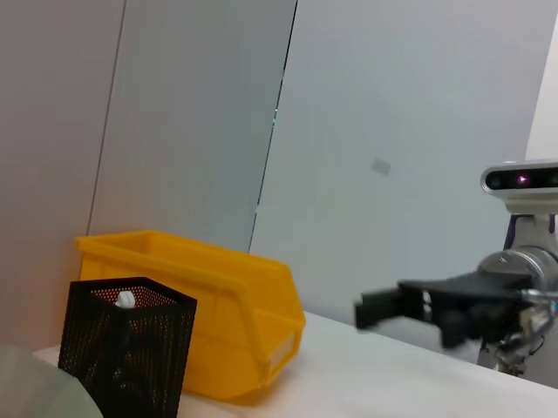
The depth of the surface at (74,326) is 40.7 centimetres.
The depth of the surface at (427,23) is 83.1 centimetres.
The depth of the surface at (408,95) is 84.4 centimetres.
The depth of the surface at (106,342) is 38.4 centimetres.
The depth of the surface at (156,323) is 39.8 centimetres.
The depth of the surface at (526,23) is 78.2 centimetres.
